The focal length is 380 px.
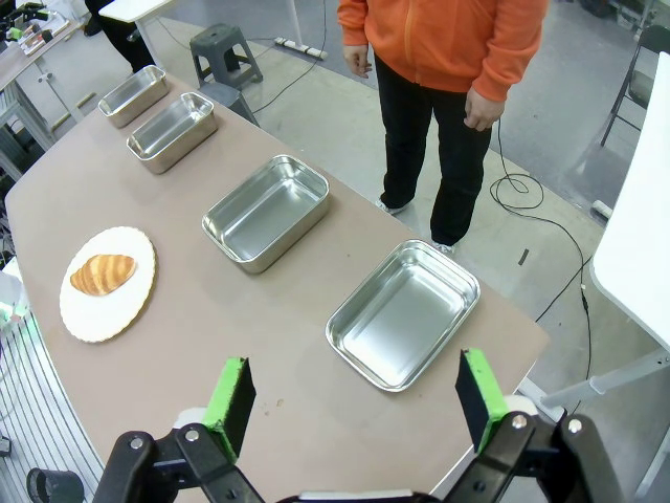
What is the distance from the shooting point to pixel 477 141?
986 mm

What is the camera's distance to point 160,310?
1.811 feet

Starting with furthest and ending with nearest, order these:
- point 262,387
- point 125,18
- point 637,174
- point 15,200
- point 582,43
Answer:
1. point 582,43
2. point 125,18
3. point 15,200
4. point 637,174
5. point 262,387

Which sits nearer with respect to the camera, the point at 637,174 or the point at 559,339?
the point at 637,174

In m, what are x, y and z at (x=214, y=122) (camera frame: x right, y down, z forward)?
(-0.247, -0.279, 0.711)

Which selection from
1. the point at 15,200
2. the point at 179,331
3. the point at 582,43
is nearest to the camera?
the point at 179,331

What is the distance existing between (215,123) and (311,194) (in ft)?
0.946

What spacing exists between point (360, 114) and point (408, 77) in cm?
120.9

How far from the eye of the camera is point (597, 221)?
149.3 cm

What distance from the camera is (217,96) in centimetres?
151.5

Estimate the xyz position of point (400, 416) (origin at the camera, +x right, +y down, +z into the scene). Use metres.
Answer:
(0.081, 0.197, 0.442)

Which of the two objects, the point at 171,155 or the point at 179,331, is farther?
the point at 171,155

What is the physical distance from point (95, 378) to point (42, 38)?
1726 millimetres

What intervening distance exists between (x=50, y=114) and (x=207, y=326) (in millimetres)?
3078

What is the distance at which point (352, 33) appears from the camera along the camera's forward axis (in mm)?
871

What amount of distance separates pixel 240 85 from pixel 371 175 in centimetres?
117.9

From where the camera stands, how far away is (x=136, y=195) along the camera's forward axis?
26.81 inches

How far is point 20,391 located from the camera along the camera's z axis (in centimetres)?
65.5

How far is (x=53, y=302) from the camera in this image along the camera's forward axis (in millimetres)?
587

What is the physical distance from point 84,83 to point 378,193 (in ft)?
8.973

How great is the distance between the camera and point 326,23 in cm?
251.0

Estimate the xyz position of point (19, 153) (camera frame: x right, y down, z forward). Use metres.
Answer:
(-2.241, -0.748, 1.932)

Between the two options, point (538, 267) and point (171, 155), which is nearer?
point (171, 155)
